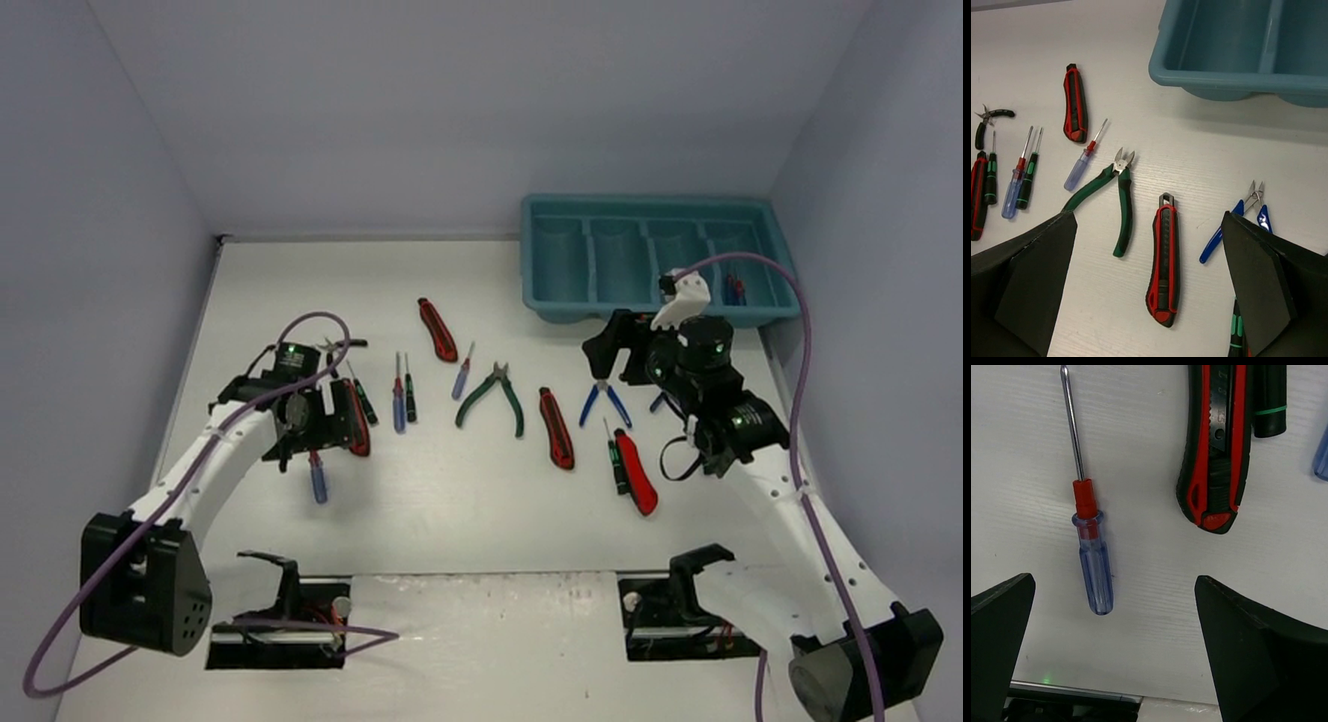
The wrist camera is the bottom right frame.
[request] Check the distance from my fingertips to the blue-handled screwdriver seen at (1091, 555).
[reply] 2.0 in
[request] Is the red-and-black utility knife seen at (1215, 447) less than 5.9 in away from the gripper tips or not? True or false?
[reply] true
